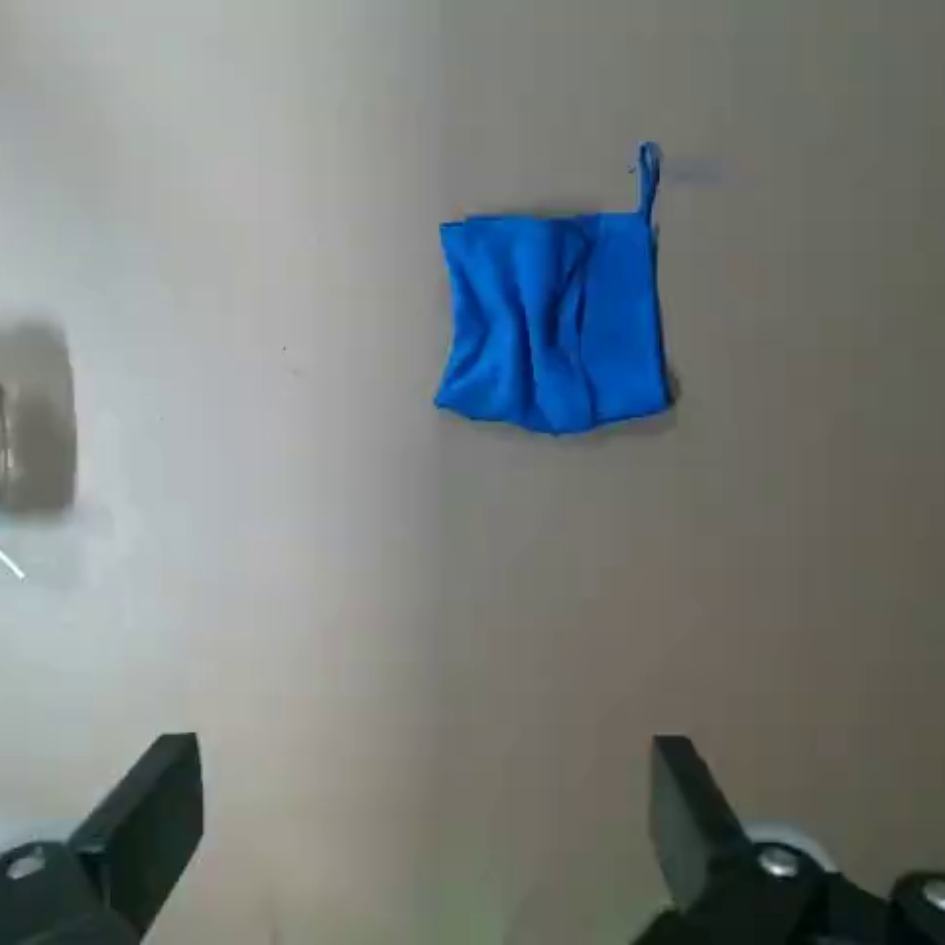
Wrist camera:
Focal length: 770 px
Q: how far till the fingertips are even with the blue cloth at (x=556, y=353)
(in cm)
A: 39.5 cm.
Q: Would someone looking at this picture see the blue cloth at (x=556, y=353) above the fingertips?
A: Yes.
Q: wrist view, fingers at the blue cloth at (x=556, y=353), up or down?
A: Up.
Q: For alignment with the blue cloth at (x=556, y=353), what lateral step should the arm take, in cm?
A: 6.5 cm to the right.
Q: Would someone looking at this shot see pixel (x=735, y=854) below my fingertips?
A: Yes.
